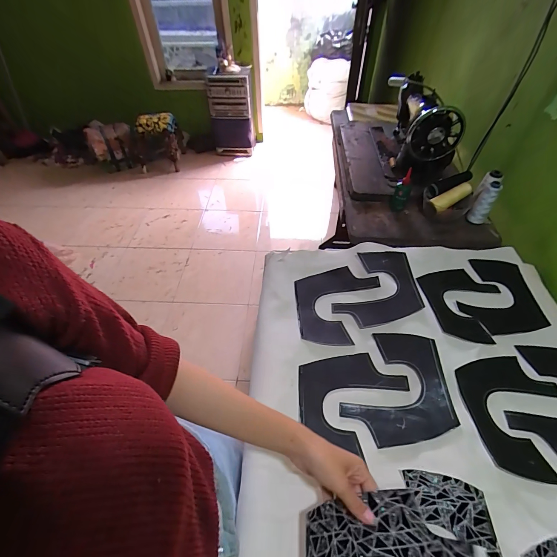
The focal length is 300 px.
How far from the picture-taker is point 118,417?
178 mm

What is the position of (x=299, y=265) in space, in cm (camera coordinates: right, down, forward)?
(5.0, -3.2, 70.8)

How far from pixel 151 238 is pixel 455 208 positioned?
1.636 m

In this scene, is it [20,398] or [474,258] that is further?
[474,258]

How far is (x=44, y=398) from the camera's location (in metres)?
0.157

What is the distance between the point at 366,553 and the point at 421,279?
484 millimetres

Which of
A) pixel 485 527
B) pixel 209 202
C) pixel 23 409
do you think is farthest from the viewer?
pixel 209 202

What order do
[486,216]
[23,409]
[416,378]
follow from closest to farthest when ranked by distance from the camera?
[23,409] < [416,378] < [486,216]

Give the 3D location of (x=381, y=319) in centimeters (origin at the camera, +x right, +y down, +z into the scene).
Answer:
(20.3, 7.9, 58.0)

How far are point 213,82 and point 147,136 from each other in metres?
0.640

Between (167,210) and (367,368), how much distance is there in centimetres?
185.1

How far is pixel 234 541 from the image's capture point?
1.037 ft

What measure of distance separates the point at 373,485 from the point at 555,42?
36.82 inches

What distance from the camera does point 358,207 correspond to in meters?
0.851

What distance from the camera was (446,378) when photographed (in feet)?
1.613

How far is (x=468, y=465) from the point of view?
414mm

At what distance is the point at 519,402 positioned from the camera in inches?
18.86

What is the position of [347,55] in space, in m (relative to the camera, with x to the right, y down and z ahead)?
(0.525, -1.693, 2.240)

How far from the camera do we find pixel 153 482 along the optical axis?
0.176 metres

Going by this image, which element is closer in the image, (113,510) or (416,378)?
(113,510)

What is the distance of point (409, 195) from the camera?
2.657ft

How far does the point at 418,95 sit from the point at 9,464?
1.113 m
